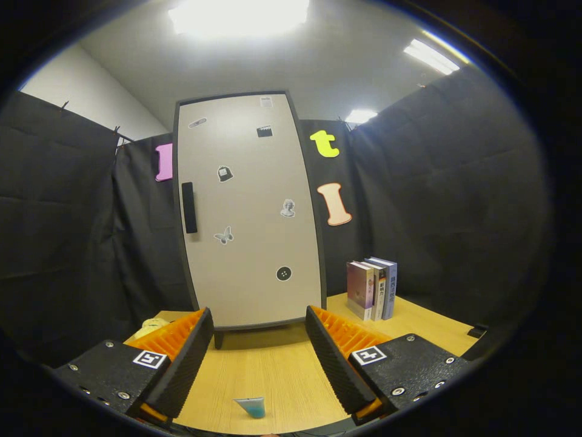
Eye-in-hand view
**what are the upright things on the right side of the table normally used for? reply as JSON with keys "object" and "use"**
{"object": "books", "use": "reading"}

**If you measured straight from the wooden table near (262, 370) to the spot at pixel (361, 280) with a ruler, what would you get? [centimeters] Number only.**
46.0

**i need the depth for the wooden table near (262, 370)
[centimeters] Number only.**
36.3

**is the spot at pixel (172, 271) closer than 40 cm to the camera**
no

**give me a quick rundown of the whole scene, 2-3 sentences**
A gripper with black and orange fingers is over a light wooden table, facing a tall beige door-like panel with a dark frame, a black handle and several stickers. Black curtains hang around the workspace, with colourful letter shapes on them either side of the panel. A few books stand on the right of the table, a small blue-and-white item sits near the front, and there are bright ceiling lights above.

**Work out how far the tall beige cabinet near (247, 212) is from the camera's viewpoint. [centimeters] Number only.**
46.0

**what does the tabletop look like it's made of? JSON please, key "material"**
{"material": "wood"}

